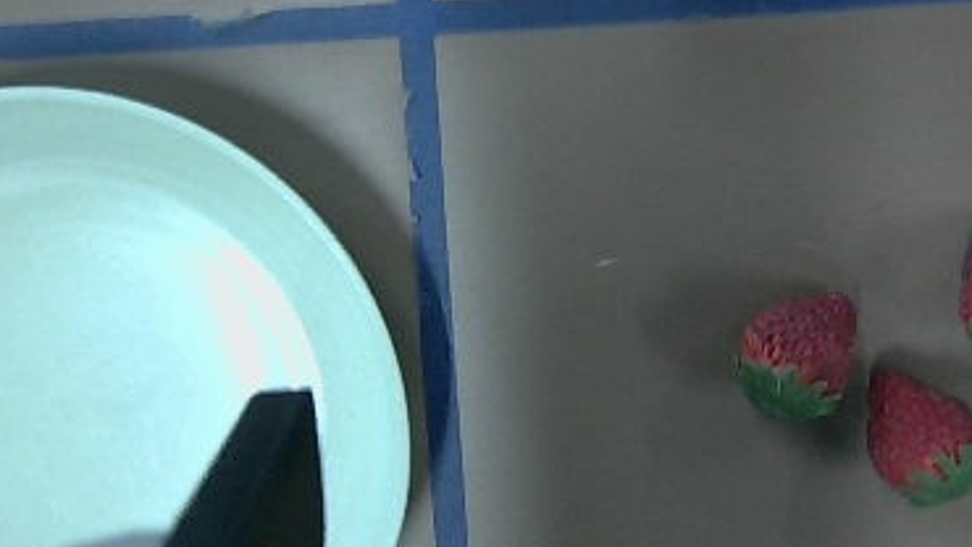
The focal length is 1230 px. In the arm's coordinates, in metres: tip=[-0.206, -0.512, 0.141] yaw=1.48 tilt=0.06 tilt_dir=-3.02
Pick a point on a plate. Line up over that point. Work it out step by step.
Plate: pixel (17, 306)
Going straight down, the gripper lands at: (661, 156)
Offset right in the image ≈ -0.185 m
Offset up in the image ≈ -0.041 m
Image right, in the arm's axes = (cos(yaw), sin(yaw)) = (cos(1.48), sin(1.48)) = (0.091, 0.996)
Image up, in the arm's axes = (-sin(yaw), cos(yaw)) = (-0.996, 0.091)
Move = offset right · image right + offset up · image up = -0.185 · (0.091, 0.996) + (-0.041) · (-0.996, 0.091) = (0.024, -0.188) m
Target = tip + move = (-0.206, -0.512) + (0.024, -0.188) = (-0.182, -0.700) m
Distance to move = √(0.024² + (-0.188)²) = 0.190 m
Lined up before moving (within 0.02 m)? 0.190 ≥ 0.02, so no
